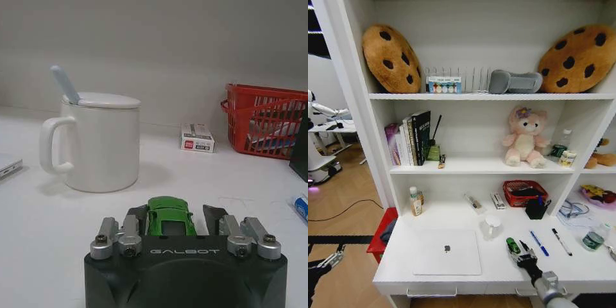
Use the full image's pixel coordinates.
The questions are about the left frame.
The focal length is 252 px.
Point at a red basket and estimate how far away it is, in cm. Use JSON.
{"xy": [264, 123], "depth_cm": 42.1}
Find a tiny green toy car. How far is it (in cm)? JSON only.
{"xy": [169, 216], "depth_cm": 19.4}
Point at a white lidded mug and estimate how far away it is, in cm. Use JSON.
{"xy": [97, 141], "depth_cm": 24.7}
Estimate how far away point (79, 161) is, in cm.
25.2
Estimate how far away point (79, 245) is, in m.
0.184
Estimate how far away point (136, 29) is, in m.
0.560
